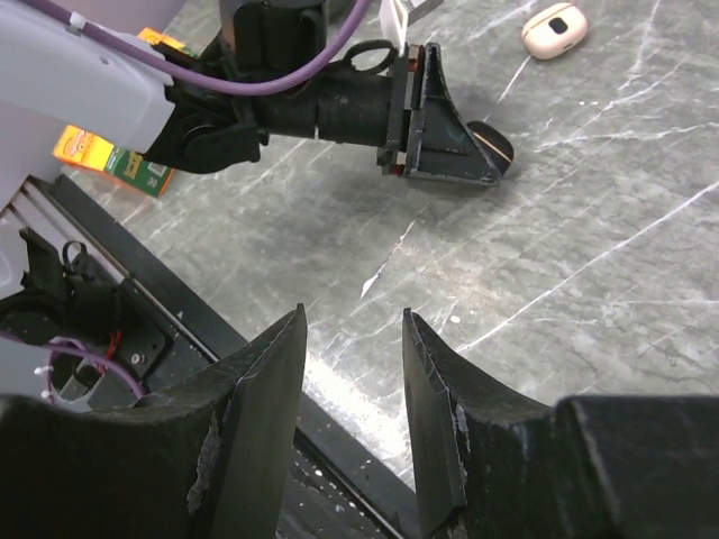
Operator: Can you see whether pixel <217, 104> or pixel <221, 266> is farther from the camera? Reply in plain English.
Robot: That would be pixel <221, 266>.
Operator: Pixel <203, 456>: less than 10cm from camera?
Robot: Yes
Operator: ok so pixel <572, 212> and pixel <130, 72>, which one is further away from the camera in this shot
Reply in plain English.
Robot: Pixel <572, 212> is more distant.
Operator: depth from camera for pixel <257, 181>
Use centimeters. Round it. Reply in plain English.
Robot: About 50cm from the camera.
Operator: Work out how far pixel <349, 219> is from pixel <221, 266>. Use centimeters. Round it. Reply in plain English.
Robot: approx 15cm
